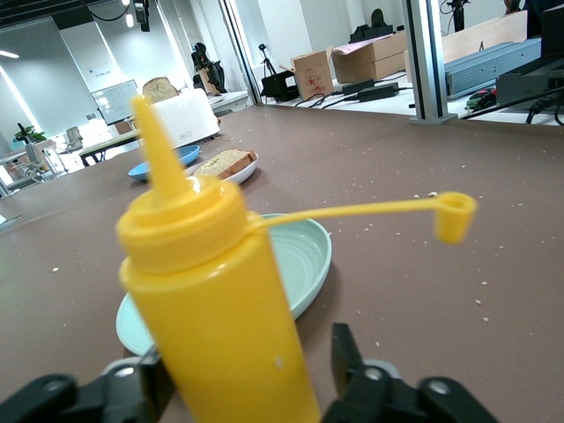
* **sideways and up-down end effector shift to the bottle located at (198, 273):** left: 0.5 inches; up: 2.1 inches
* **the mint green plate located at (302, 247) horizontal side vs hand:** right
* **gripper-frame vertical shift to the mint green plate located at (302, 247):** up: 0.3 inches
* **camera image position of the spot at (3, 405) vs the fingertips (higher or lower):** lower
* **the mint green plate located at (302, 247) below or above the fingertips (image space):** above
